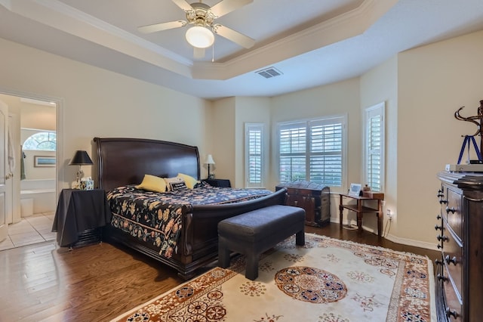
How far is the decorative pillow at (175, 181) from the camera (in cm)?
435.9
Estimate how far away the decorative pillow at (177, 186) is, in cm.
429.7
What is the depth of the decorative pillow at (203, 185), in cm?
501.6
